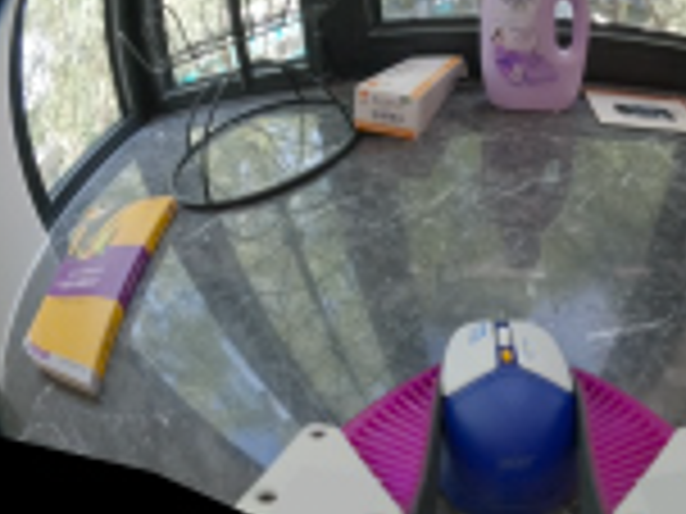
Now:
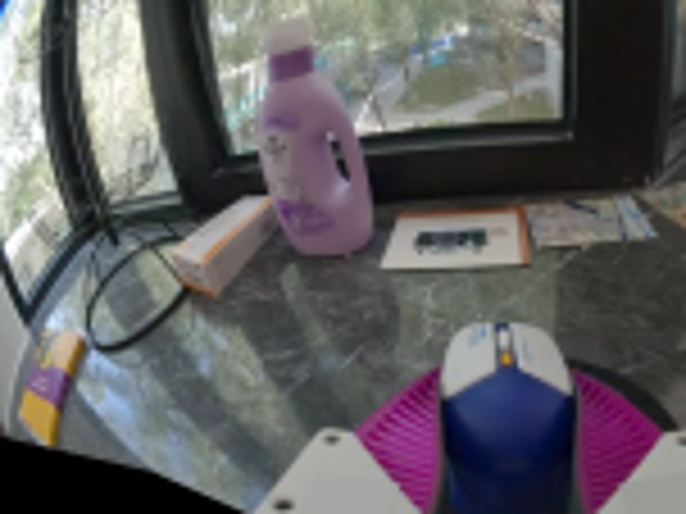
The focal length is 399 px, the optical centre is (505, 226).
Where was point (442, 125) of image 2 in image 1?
[614, 24]
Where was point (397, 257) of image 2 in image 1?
[609, 115]
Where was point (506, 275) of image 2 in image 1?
out of view
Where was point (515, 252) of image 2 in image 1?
out of view
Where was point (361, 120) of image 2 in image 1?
hidden
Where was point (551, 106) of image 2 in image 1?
out of view
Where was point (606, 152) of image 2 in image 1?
out of view
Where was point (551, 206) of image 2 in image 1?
out of view
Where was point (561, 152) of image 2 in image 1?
out of view
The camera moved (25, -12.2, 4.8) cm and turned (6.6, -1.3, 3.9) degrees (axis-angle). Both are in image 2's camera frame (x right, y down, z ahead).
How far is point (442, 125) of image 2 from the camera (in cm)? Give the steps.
In image 1: (614, 24)
Lens distortion: too large to triangulate
Estimated depth ~ 53.1 cm
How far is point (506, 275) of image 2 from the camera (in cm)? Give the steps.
In image 1: out of view, so can't triangulate
Estimated depth ~ 40.2 cm
